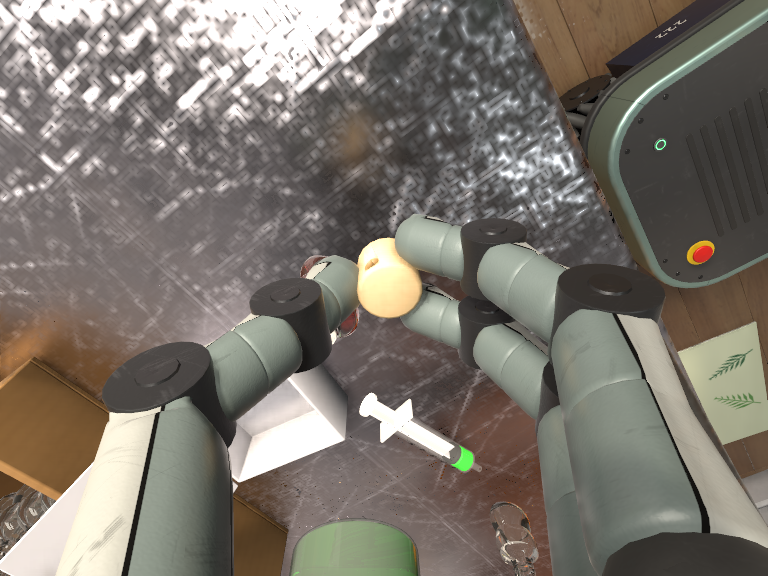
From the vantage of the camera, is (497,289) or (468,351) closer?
(497,289)

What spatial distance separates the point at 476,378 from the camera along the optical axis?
0.233 metres

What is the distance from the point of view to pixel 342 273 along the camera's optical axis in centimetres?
11.7

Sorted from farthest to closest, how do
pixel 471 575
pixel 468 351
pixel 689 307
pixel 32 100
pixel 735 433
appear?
1. pixel 735 433
2. pixel 689 307
3. pixel 471 575
4. pixel 32 100
5. pixel 468 351

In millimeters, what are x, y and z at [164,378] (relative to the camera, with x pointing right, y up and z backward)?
(-42, -17, -79)

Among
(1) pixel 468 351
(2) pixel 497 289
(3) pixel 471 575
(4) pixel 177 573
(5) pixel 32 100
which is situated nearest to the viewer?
(4) pixel 177 573

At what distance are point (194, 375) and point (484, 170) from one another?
14.0 cm

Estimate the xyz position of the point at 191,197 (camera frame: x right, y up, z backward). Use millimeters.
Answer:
(-82, 39, -177)

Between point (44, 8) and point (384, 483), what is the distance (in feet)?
0.949

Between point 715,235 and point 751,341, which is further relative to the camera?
point 751,341

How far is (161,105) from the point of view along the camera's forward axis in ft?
0.521

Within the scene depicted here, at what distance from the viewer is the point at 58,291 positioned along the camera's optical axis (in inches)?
7.80

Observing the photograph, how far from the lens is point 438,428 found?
0.828 ft

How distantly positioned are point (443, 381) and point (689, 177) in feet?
2.291

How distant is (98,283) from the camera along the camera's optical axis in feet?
0.645

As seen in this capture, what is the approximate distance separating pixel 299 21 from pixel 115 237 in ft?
0.399

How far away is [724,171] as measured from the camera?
2.246ft

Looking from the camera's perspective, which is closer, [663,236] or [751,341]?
[663,236]

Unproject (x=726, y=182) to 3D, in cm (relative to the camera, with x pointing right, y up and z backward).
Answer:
(57.4, 17.7, -69.4)

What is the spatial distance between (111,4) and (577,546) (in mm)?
200

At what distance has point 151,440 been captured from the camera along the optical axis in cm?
6.6

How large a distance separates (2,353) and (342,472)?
0.200m

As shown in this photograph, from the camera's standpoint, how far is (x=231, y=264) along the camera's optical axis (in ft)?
0.634
